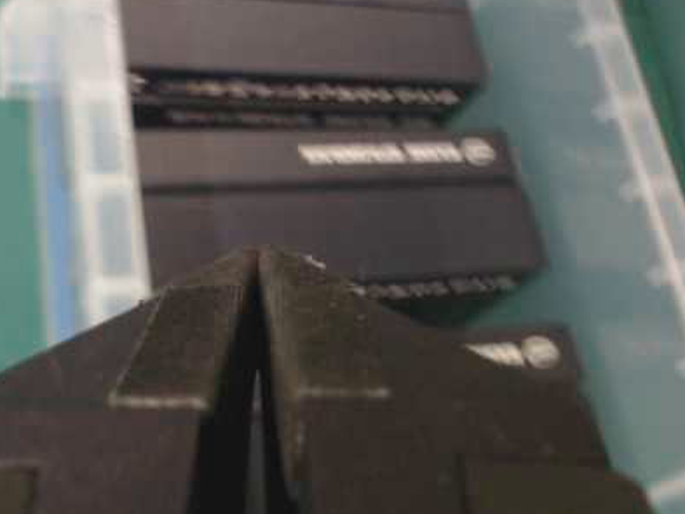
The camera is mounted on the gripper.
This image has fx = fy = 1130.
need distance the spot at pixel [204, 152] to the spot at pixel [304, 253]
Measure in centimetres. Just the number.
4.5
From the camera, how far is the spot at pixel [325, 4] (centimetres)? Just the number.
40.1
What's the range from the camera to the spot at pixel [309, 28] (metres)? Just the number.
0.393
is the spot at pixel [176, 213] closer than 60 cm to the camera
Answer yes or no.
yes
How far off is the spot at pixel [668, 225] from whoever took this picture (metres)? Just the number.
0.359
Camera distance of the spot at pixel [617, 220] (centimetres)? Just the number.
37.3
